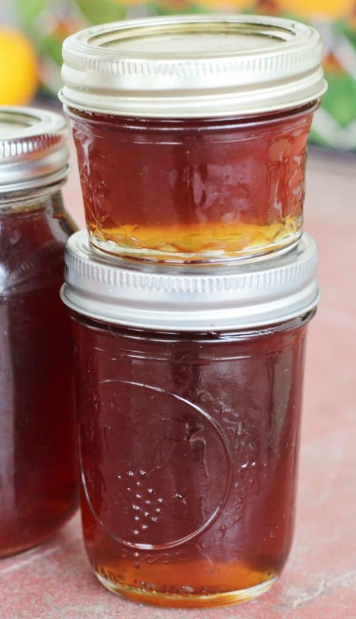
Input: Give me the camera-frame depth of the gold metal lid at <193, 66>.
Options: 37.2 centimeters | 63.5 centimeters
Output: 37.2 centimeters
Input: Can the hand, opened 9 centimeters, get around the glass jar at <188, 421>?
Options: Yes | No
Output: Yes
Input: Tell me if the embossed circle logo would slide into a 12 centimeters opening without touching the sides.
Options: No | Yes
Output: Yes
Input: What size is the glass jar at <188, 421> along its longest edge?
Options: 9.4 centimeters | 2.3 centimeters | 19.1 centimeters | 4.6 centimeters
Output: 9.4 centimeters
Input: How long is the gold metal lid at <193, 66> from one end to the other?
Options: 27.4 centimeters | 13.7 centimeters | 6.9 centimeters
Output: 6.9 centimeters
